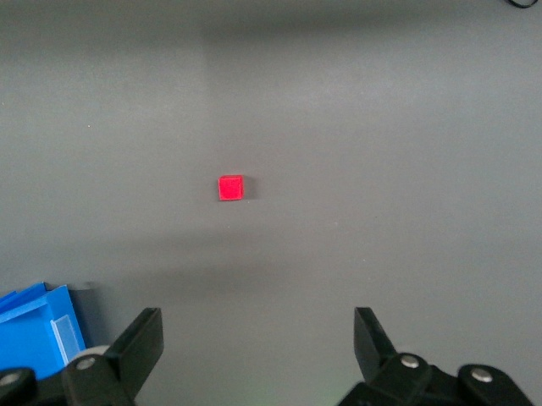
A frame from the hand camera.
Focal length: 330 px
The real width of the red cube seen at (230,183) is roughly 4.2 cm.
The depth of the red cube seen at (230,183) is 55.4 cm.
